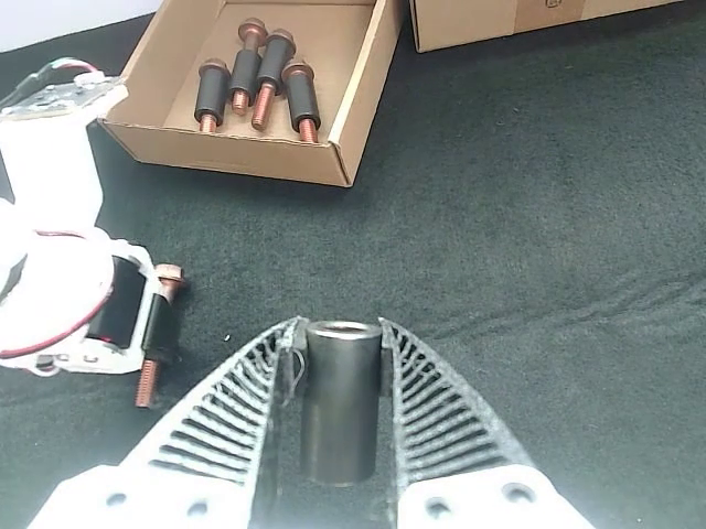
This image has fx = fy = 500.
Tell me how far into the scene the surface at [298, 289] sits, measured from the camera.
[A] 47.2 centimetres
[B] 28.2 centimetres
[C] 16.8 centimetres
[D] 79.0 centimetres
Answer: B
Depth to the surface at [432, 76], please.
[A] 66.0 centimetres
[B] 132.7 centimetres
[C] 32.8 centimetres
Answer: C
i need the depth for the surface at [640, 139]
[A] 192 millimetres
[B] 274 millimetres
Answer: B
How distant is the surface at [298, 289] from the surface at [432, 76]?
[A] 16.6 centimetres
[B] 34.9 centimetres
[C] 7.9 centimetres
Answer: A
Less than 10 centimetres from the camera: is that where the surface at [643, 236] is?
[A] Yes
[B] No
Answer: B
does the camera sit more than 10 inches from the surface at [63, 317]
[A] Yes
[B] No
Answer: B
